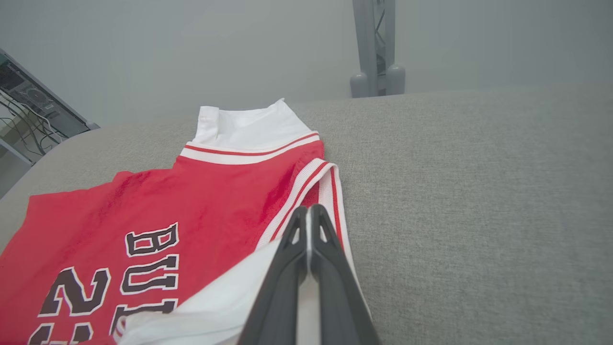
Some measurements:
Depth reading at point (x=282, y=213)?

178 mm.

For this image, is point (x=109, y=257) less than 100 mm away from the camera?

Nope.

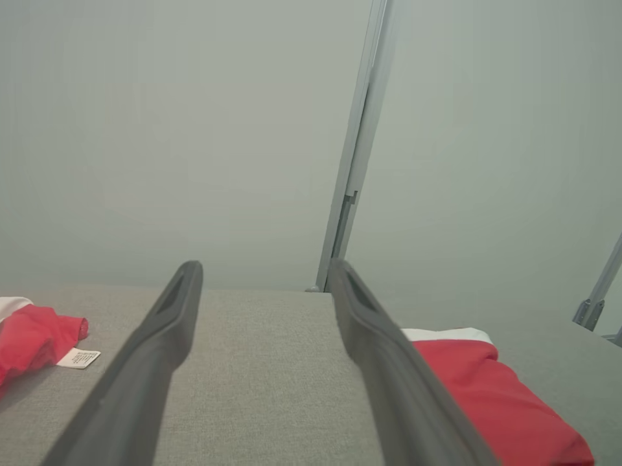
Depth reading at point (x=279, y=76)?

658 mm.

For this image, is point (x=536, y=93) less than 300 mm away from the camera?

Nope.

